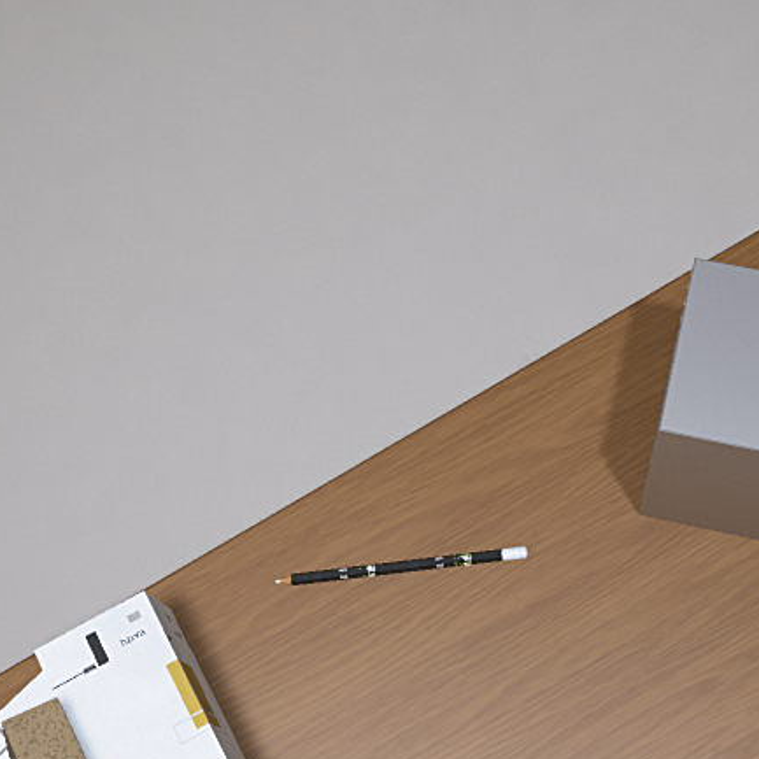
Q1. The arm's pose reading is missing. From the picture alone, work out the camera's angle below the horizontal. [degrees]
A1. 70°

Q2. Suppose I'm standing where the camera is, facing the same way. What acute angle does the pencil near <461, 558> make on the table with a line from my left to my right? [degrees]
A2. 5°

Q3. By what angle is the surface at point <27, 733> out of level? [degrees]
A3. 19°

